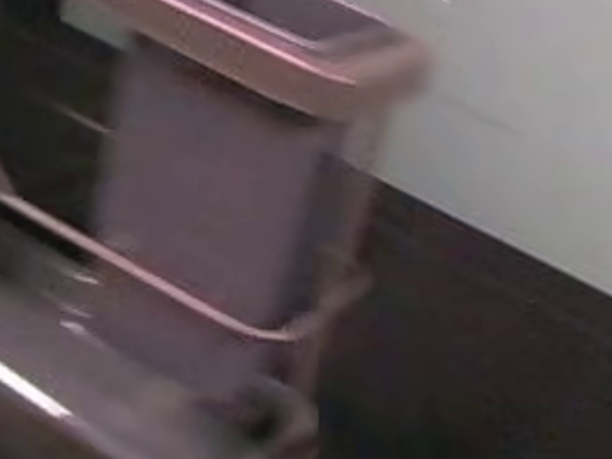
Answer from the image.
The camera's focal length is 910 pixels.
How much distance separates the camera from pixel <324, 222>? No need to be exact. roughly 28 centimeters
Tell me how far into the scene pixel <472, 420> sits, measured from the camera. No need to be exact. roughly 39 centimeters
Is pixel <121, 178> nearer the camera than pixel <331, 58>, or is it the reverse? pixel <331, 58>
